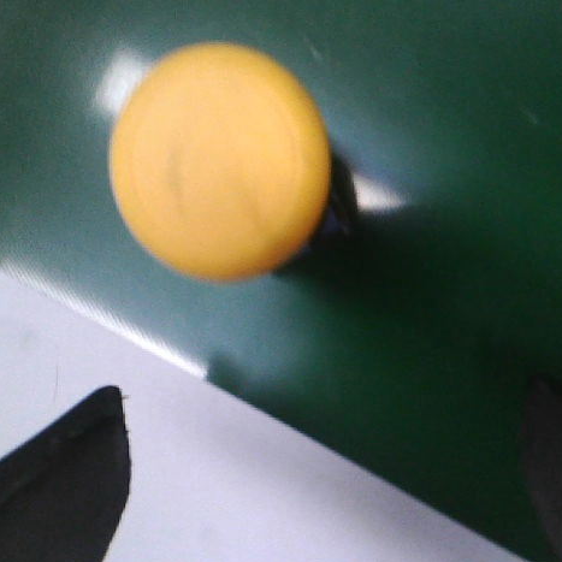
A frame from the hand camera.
**Question:** I'm about to grab the yellow button at pixel x=222, y=149. How wide is it? Tell me briefly.
**Answer:** About 0.038 meters.

**Question:** Compute the depth of the yellow button at pixel x=222, y=149 in camera coordinates. Tell me briefly.
**Answer:** The yellow button at pixel x=222, y=149 sits about 0.097 meters away.

